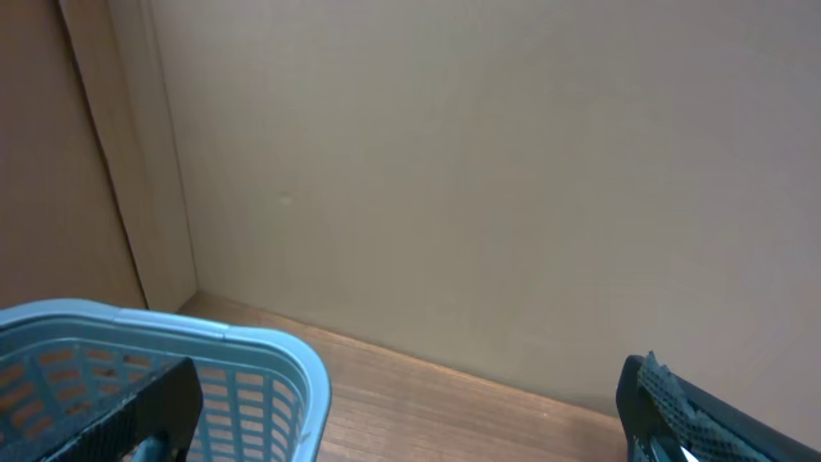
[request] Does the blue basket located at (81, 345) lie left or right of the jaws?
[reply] left
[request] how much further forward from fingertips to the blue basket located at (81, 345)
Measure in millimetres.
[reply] roughly 222 mm
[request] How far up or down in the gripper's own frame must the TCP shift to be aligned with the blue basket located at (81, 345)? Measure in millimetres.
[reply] down: 188 mm
